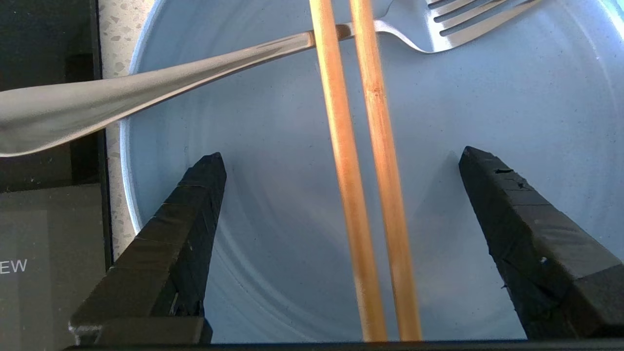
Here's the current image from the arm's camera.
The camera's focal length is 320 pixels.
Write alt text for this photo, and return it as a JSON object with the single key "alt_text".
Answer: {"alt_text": "A metal fork and two thin wooden sticks over a light-blue plate, seen between two black gripper fingers."}
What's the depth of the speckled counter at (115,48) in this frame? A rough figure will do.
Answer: 13 cm.
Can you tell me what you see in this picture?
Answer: I see a light-blue plate on a speckled surface, with a silver fork crossing two slender wooden sticks between my black gripper fingers, and a dark object at the left edge.
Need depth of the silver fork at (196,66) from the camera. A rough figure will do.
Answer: 11 cm.
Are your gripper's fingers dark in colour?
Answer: Yes, both of the gripper fingers in view are black.
